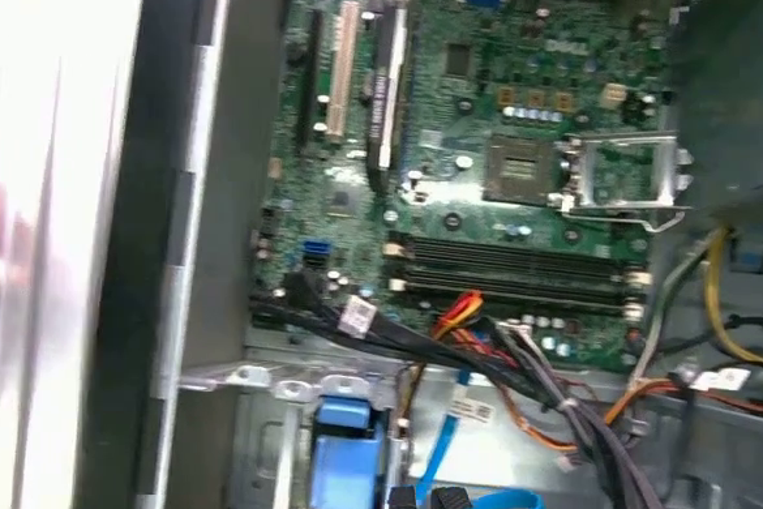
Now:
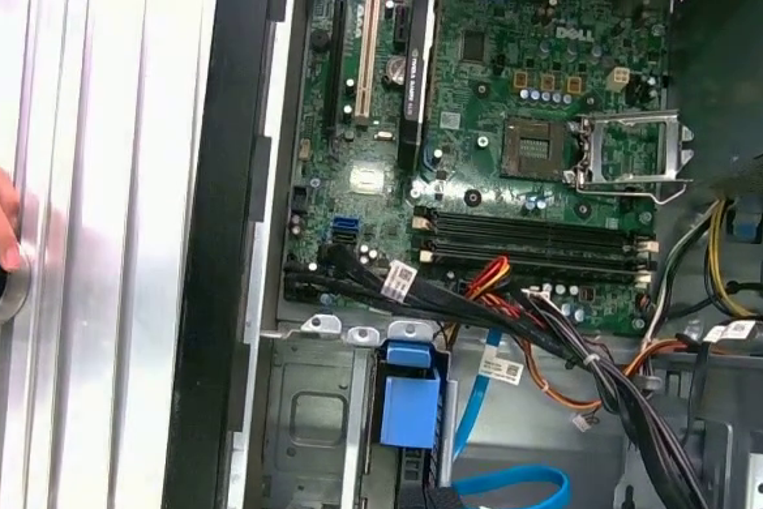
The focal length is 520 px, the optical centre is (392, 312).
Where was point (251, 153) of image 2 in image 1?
[171, 190]
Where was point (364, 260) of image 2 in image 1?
[334, 287]
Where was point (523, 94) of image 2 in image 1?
[509, 111]
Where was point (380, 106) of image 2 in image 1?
[356, 123]
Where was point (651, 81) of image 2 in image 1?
[648, 98]
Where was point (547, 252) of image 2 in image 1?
[530, 281]
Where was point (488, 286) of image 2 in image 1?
[456, 323]
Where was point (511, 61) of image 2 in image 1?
[498, 76]
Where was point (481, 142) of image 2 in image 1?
[463, 163]
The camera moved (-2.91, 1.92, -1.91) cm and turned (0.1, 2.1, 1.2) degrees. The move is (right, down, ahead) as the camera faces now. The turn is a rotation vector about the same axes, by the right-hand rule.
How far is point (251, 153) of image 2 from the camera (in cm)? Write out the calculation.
In image 1: (171, 190)
Lens distortion: small
Corrected for the turn = (171, 190) rotated by (-0.1, -2.1, -1.2) degrees = (146, 194)
Disparity in x = 146 - 251 = -105 px
Pixels from centre = 146 - 392 = -246 px
Depth = (focal length * move right - pixels from centre * move ahead) / disparity = (520 * (-2.91) - (-246) * (-1.91)) / (-105) = (-1513.2 - 469.86) / (-105) = -1983.06 / (-105) = 18.9 cm
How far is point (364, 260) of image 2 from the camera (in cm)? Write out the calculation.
In image 1: (334, 287)
Lens distortion: small
Corrected for the turn = (334, 287) rotated by (-0.1, -2.1, -1.2) degrees = (314, 289)
Disparity in x = 314 - 364 = -50 px
Pixels from centre = 314 - 392 = -78 px
Depth = (focal length * move right - pixels from centre * move ahead) / disparity = (520 * (-2.91) - (-78) * (-1.91)) / (-50) = (-1513.2 - 148.98) / (-50) = -1662.18 / (-50) = 33.2 cm
